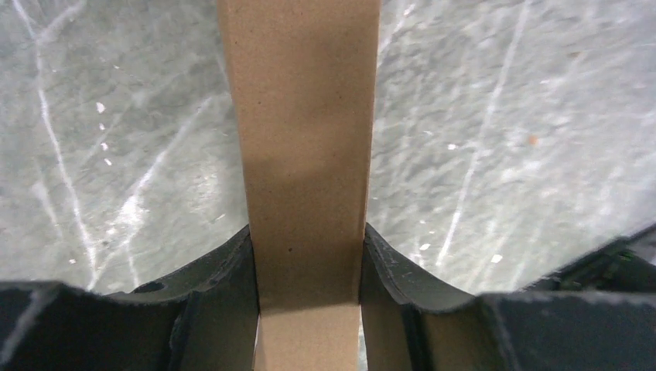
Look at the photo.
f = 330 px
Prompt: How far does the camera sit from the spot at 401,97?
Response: 23.2 cm

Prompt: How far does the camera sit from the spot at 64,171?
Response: 17.6 cm

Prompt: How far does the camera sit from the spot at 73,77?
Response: 16.1 cm

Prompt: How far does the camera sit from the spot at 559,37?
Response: 26.2 cm

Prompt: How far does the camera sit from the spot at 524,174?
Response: 31.4 cm

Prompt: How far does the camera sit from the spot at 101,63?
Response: 16.3 cm

